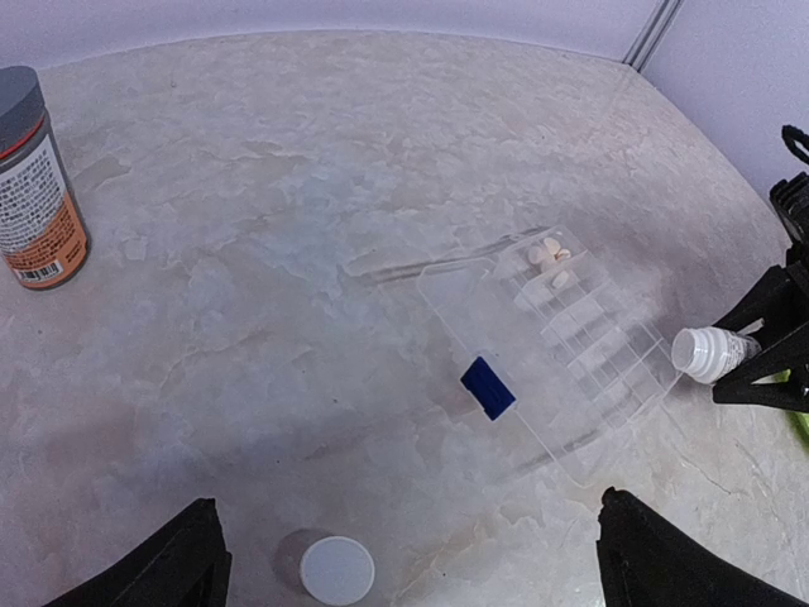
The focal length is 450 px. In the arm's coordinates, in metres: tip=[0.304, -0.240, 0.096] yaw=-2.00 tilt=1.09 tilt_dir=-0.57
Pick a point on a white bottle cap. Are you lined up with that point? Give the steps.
White bottle cap: at (338, 572)
Going straight down, the gripper lands at: (356, 550)
Error right in the image ≈ -0.008 m
Error up in the image ≈ -0.009 m
Image right, in the arm's axes = (cos(yaw), sin(yaw)) = (cos(-2.00), sin(-2.00)) = (-0.416, -0.909)
Image up, in the arm's axes = (-sin(yaw), cos(yaw)) = (0.909, -0.416)
Move = error right × image right + error up × image up = -0.008 × (-0.416, -0.909) + (-0.009) × (0.909, -0.416) = (-0.005, 0.011) m
Goal = tip + move = (0.304, -0.240) + (-0.005, 0.011) = (0.299, -0.229) m
Distance to move = √((-0.005)² + 0.011²) = 0.012 m
Lined up (within 0.02 m)? 0.012 < 0.02, so yes
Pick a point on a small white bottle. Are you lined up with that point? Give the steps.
Small white bottle: at (709, 353)
Going straight down, the gripper lands at: (356, 550)
Error right in the image ≈ 0.187 m
Error up in the image ≈ 0.084 m
Image right, in the arm's axes = (cos(yaw), sin(yaw)) = (cos(-2.00), sin(-2.00)) = (-0.416, -0.909)
Image up, in the arm's axes = (-sin(yaw), cos(yaw)) = (0.909, -0.416)
Move = error right × image right + error up × image up = 0.187 × (-0.416, -0.909) + 0.084 × (0.909, -0.416) = (-0.001, -0.205) m
Goal = tip + move = (0.304, -0.240) + (-0.001, -0.205) = (0.303, -0.445) m
Distance to move = √((-0.001)² + (-0.205)²) = 0.205 m
Lined up (within 0.02 m)? 0.205 ≥ 0.02, so no
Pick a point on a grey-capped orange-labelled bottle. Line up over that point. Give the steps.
Grey-capped orange-labelled bottle: at (43, 234)
Going straight down, the gripper lands at: (356, 550)
Error right in the image ≈ -0.163 m
Error up in the image ≈ 0.109 m
Image right, in the arm's axes = (cos(yaw), sin(yaw)) = (cos(-2.00), sin(-2.00)) = (-0.416, -0.909)
Image up, in the arm's axes = (-sin(yaw), cos(yaw)) = (0.909, -0.416)
Move = error right × image right + error up × image up = -0.163 × (-0.416, -0.909) + 0.109 × (0.909, -0.416) = (0.167, 0.103) m
Goal = tip + move = (0.304, -0.240) + (0.167, 0.103) = (0.471, -0.137) m
Distance to move = √(0.167² + 0.103²) = 0.196 m
Lined up to begin with (within 0.02 m)? 0.196 ≥ 0.02, so no
